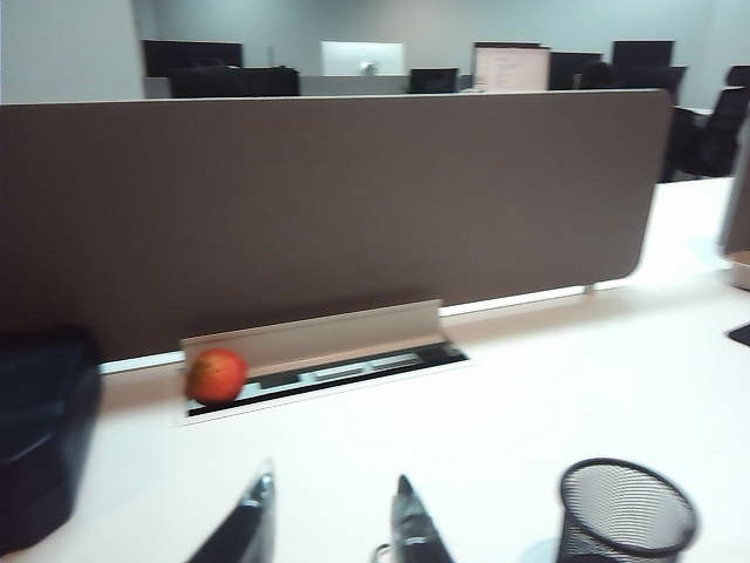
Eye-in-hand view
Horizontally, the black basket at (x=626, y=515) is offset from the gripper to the right.
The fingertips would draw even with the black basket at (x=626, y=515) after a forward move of 20.2 centimetres.
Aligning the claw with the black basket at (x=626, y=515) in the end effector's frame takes 18.7 centimetres to the right and 26.5 centimetres down.
